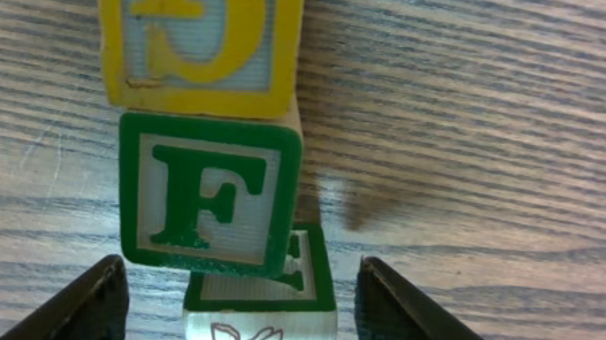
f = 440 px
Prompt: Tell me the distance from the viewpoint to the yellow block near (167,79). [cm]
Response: 6.7

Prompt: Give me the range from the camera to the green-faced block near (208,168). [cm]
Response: 7.1

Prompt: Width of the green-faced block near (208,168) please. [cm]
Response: 2.9

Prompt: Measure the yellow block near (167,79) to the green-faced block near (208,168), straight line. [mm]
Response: 16

